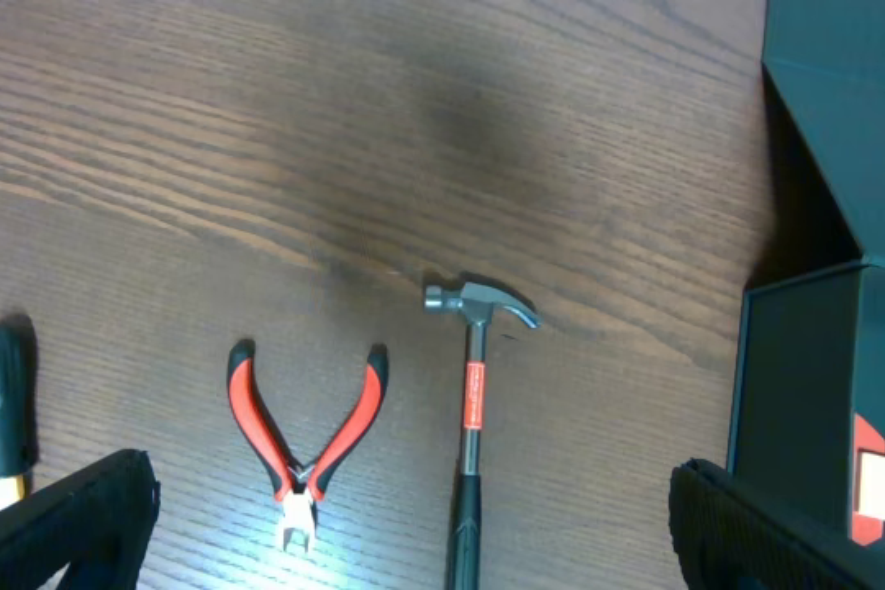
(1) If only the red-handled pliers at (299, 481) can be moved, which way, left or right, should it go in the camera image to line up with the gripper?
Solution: Right.
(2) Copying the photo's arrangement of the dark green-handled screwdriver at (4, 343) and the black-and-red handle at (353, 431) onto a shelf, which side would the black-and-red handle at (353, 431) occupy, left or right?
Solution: Right.
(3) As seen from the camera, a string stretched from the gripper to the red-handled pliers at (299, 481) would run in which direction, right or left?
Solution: Left.
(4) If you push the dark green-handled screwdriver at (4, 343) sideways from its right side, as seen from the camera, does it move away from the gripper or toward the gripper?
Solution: Away from the gripper.
